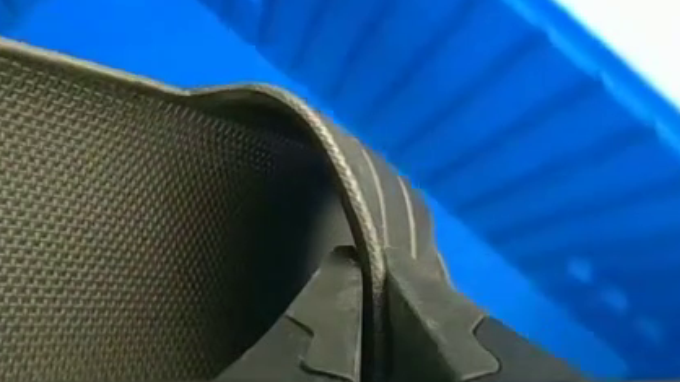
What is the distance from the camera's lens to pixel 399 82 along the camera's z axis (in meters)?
0.327

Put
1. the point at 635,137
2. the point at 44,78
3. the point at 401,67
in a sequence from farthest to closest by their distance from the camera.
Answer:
the point at 401,67, the point at 635,137, the point at 44,78

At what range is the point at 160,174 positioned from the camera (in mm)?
133

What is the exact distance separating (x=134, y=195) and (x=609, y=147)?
225 millimetres

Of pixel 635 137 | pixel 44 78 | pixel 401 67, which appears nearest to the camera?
pixel 44 78

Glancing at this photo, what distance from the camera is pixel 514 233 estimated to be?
364mm

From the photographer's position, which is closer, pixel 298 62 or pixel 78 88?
pixel 78 88

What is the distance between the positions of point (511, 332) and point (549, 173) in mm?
252

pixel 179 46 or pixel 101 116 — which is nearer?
pixel 101 116

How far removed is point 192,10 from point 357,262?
1.056 feet

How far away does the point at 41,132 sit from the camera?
118 millimetres

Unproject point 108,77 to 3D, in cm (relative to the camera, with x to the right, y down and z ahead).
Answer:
(-5.5, -2.7, 12.3)

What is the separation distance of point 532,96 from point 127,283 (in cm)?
21.8

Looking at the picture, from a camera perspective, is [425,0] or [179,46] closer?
[425,0]

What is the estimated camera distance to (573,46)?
234mm

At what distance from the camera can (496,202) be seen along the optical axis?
0.354 meters

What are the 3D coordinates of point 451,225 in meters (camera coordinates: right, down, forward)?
(0.082, 0.025, 0.394)

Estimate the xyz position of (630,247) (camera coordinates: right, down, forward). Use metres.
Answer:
(0.165, 0.032, 0.303)

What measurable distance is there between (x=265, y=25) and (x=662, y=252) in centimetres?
27.9

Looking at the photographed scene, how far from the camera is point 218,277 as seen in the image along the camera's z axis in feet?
0.465

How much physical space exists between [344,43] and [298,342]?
288 mm

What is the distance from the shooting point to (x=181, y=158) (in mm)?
136

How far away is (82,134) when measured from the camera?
12.3cm
